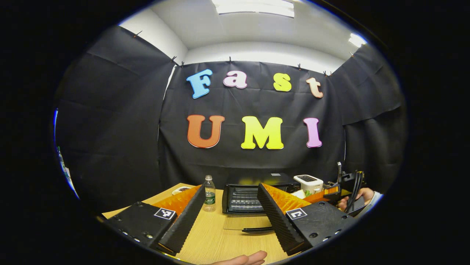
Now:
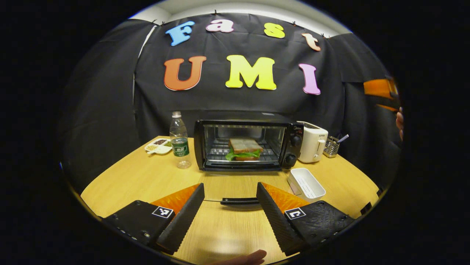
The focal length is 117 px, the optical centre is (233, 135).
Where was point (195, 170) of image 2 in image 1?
[219, 213]
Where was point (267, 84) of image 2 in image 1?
[276, 144]
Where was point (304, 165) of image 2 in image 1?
hidden
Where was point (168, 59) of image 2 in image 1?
[191, 113]
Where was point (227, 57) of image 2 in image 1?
[242, 118]
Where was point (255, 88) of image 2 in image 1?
[265, 148]
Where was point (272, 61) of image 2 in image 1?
[280, 120]
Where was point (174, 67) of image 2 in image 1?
[196, 124]
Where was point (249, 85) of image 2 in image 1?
[261, 146]
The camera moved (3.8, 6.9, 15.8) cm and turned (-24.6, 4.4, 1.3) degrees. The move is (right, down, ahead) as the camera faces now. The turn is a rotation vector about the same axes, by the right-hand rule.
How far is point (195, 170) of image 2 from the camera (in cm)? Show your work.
Same point in image 1: (219, 213)
Lens distortion: too large to triangulate
Depth ≈ 37.2 cm
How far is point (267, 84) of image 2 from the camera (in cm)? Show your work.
Same point in image 1: (276, 144)
Lens distortion: too large to triangulate
Depth ≈ 65.8 cm
